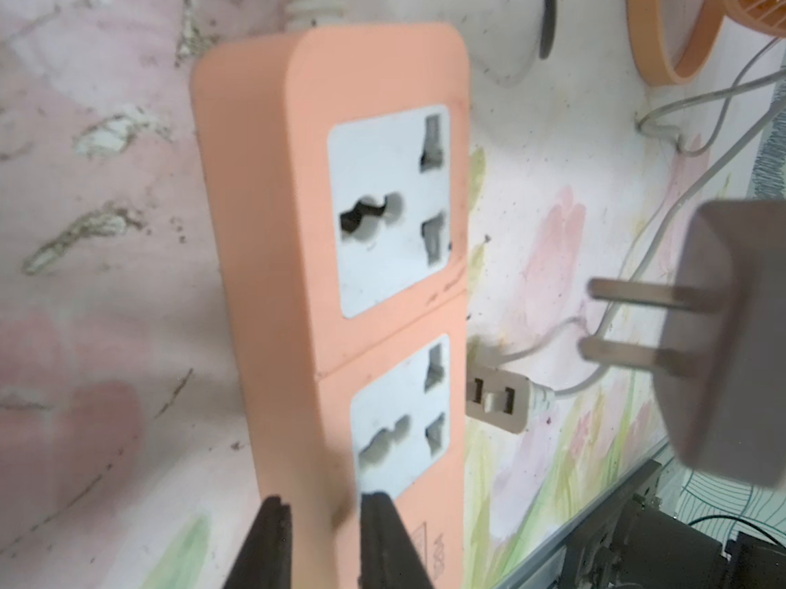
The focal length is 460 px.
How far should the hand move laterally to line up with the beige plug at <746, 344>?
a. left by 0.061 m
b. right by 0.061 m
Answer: b
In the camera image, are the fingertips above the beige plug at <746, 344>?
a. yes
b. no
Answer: b
